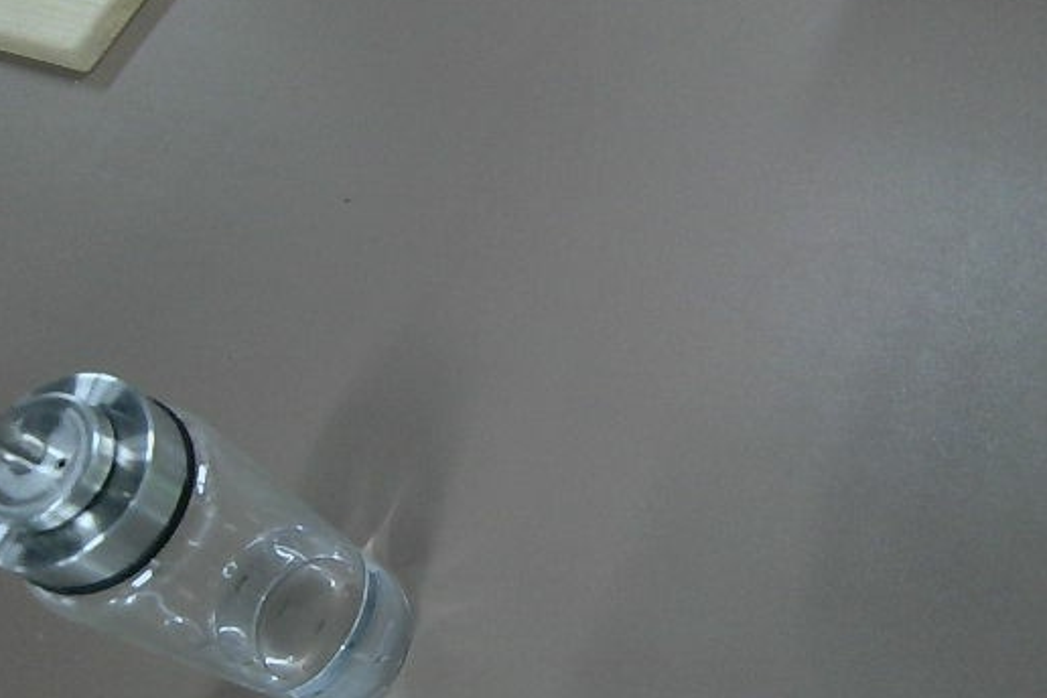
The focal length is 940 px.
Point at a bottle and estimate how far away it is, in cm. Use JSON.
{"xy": [143, 530], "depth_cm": 22.1}
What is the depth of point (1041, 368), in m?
0.353
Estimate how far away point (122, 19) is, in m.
0.543
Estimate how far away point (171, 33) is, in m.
0.536
